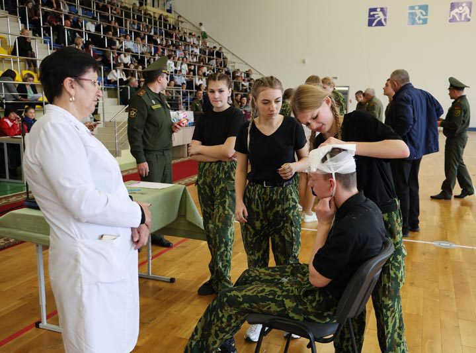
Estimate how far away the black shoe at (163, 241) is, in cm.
395.1
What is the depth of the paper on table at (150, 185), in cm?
296.9
